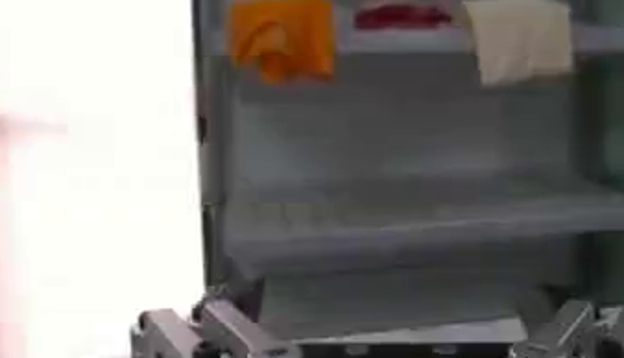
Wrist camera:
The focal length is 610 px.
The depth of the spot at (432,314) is 5.1 ft.
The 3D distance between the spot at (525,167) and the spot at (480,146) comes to 0.4 ft.
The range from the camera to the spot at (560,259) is 5.2 ft.
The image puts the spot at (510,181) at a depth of 4.7 ft.
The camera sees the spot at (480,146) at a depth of 5.0 ft.
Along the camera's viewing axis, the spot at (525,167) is 5.1 ft out.
